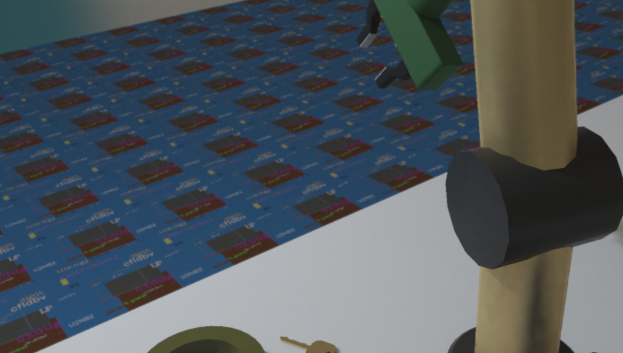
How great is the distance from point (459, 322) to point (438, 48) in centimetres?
25.4

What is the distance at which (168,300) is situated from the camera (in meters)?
0.71

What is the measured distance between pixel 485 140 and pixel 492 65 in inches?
2.04

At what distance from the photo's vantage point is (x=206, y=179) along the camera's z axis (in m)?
2.89

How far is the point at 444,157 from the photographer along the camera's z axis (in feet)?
9.60

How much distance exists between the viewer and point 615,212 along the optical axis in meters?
0.45

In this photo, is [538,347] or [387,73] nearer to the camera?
[538,347]

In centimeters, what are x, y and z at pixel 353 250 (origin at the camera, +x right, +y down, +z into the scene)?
(4.7, 8.1, 76.3)

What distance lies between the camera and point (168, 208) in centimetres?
269.4

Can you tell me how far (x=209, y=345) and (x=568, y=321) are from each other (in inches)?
12.99

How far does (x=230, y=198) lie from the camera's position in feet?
8.98

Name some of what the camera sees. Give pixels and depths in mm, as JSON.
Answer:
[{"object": "key", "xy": [315, 350], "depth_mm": 621}]

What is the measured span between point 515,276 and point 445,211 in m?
0.35

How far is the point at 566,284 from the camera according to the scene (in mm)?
493

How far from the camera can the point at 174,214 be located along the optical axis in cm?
265.5

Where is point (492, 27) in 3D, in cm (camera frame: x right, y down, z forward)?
(11.1, -9.2, 42.5)
